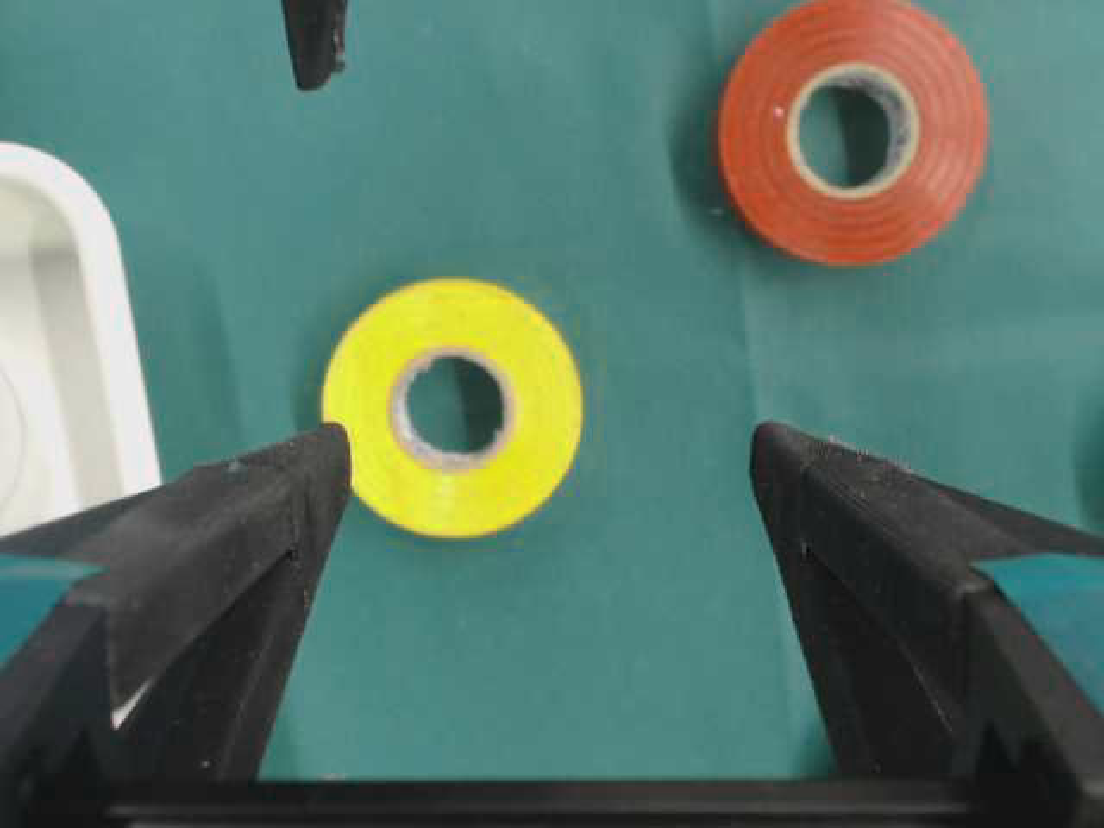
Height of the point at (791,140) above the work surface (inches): 0.7
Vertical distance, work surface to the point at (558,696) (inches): 0.0
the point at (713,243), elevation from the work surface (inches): 0.0
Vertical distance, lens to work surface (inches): 13.1
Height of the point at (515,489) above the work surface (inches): 0.7
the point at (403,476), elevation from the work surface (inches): 0.7
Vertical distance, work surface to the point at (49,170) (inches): 1.7
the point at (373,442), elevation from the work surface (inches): 0.7
